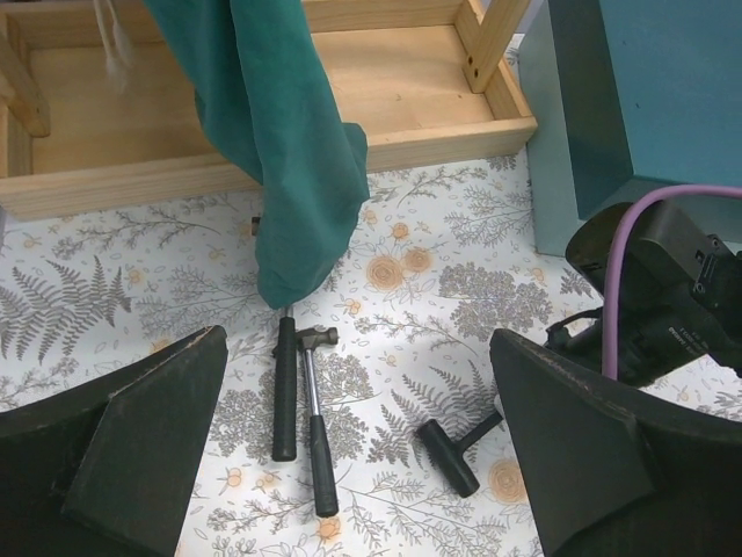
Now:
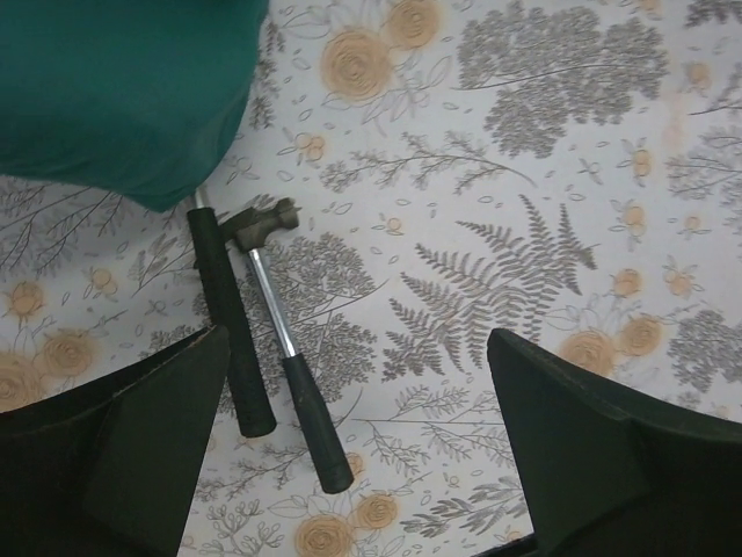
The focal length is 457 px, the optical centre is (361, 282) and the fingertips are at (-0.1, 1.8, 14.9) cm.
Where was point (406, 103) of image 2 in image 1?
[408, 296]
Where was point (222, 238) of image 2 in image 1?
[294, 339]
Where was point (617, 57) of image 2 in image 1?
[524, 299]
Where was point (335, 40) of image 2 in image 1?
[376, 259]
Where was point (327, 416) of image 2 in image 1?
[329, 459]
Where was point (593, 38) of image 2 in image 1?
[511, 287]
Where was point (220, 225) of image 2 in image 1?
[295, 331]
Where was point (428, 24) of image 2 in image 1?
[425, 263]
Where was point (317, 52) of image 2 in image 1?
[366, 262]
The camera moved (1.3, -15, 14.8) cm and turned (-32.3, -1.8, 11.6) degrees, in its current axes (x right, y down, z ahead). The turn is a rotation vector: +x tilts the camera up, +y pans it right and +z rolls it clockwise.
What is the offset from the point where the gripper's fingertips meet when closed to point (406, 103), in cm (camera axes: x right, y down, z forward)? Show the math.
In image 1: (408, 296)
Lens distortion: small
Corrected for the turn = (408, 296) rotated by (32.3, 1.8, -11.6) degrees = (404, 0)
Shift in y = 0 - 103 = -103 px
Pixels from centre = 0 - 282 = -282 px
Depth = (focal length * move down - pixels from centre * move ahead) / shift = (457 * (-15) - (-282) * 14.8) / (-103) = (-6855 - (-4173.6)) / (-103) = -2681.4 / (-103) = 26.0 cm
Right of the camera = (x - centre x) * depth / focal length = (406 - 361) * 26.0 / 457 = 2.6 cm
Down from the camera = (y - centre y) * depth / focal length = (103 - 282) * 26.0 / 457 = -10.2 cm
From the fingertips = (right, down, depth) - fingertips = (2.6, -10.2, 26.0) - (-0.1, 1.8, 14.9) = (2.7, -12.0, 11.1) cm
Would the fingertips close on that exact spot? no
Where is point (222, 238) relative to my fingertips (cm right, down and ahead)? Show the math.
In image 1: (294, 339)
Lens distortion: small
Corrected for the turn = (294, 339) rotated by (32.3, 1.8, -11.6) degrees = (289, 82)
Shift in y = 82 - 238 = -156 px
Pixels from centre = 82 - 282 = -200 px
Depth = (focal length * move down - pixels from centre * move ahead) / shift = (457 * (-15) - (-200) * 14.8) / (-156) = (-6855 - (-2960)) / (-156) = -3895 / (-156) = 25.0 cm
Right of the camera = (x - centre x) * depth / focal length = (222 - 361) * 25.0 / 457 = -7.6 cm
Down from the camera = (y - centre y) * depth / focal length = (238 - 282) * 25.0 / 457 = -2.4 cm
From the fingertips = (right, down, depth) - fingertips = (-7.6, -2.4, 25.0) - (-0.1, 1.8, 14.9) = (-7.5, -4.2, 10.1) cm
Would the fingertips close on that exact spot? no
